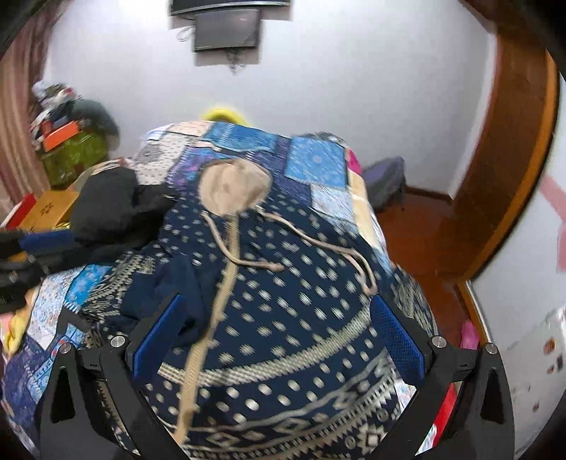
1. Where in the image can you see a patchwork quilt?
column 314, row 159
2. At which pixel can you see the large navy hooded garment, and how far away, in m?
column 304, row 293, 0.257 meters
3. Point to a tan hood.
column 233, row 187
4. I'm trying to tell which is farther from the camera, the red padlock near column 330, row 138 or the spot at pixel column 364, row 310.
red padlock not found
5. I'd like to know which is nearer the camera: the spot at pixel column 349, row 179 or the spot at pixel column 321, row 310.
the spot at pixel column 321, row 310
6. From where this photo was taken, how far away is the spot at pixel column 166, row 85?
approximately 1.066 meters
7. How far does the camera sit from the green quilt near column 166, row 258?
green quilt not visible
